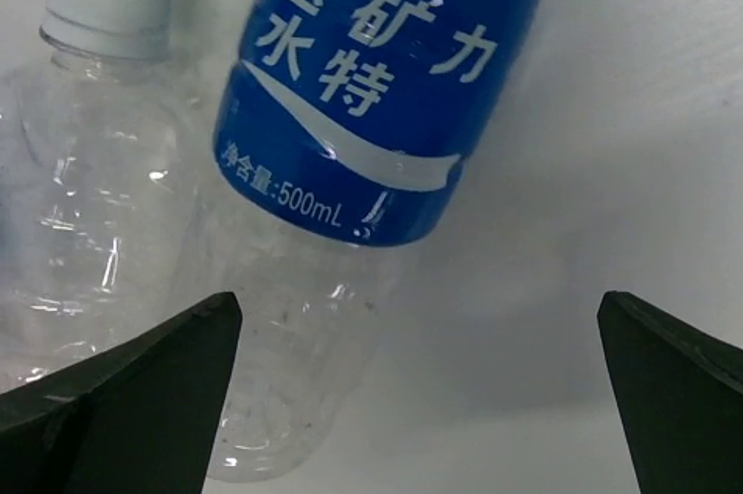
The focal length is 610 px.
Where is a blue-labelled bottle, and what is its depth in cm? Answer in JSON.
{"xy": [384, 34], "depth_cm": 12.4}
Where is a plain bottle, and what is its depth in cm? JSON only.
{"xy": [84, 159], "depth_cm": 18.7}
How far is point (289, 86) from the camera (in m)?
0.13
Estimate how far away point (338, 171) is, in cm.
13.5
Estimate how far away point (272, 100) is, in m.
0.14
